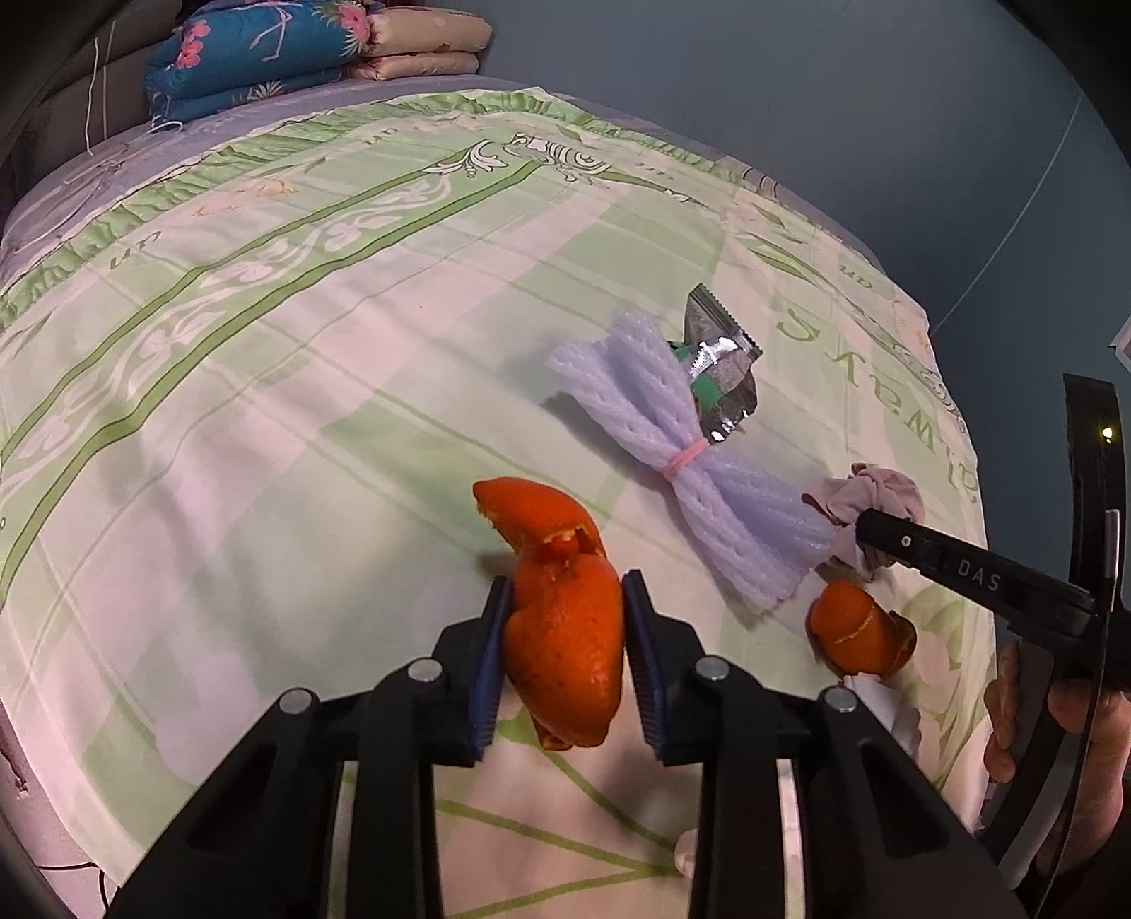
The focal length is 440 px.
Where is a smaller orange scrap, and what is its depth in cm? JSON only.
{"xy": [563, 636], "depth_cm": 9.1}
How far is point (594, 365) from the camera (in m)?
0.191
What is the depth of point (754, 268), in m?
0.387
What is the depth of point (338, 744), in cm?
6.2
